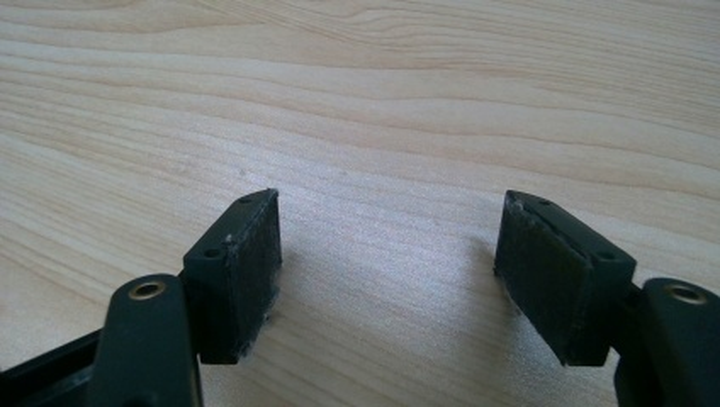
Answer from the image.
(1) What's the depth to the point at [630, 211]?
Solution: 4.5 in
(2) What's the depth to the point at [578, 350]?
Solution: 2.6 in
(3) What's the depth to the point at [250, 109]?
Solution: 5.2 in
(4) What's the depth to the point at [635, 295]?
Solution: 2.5 in
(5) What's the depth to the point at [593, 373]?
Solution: 3.4 in
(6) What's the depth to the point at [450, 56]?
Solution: 5.8 in
